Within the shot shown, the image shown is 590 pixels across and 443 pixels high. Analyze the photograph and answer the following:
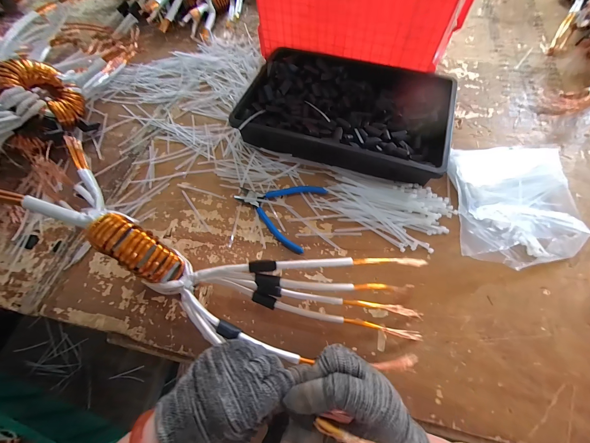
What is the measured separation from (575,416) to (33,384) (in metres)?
1.280

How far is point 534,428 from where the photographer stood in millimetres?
295

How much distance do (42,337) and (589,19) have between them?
5.969 feet

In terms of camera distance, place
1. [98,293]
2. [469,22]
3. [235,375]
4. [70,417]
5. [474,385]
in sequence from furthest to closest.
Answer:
[70,417] → [469,22] → [98,293] → [474,385] → [235,375]

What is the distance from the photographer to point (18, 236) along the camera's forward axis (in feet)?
1.386

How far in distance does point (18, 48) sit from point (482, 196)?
40.87 inches

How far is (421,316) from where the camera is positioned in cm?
35.4

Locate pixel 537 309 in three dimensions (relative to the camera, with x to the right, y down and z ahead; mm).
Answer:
(329, 118, 356)

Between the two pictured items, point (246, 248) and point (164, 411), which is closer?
point (164, 411)

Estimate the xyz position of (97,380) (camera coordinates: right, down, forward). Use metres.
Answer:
(-0.632, 0.508, 0.840)

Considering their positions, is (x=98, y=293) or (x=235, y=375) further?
(x=98, y=293)

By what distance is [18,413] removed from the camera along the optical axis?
733mm

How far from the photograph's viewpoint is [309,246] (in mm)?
410

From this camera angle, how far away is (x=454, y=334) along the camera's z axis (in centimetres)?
34.3

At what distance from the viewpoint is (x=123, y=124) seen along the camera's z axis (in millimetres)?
552

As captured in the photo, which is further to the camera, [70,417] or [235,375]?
[70,417]

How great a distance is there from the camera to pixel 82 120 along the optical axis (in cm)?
51.6

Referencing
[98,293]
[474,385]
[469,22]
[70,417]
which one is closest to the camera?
[474,385]

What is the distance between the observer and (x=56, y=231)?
0.428 m

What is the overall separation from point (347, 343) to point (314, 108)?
41.5cm

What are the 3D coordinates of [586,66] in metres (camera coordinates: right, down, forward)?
(0.657, -0.348, 0.590)

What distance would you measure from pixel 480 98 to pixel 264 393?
67.9 centimetres

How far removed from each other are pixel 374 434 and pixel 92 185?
414 millimetres
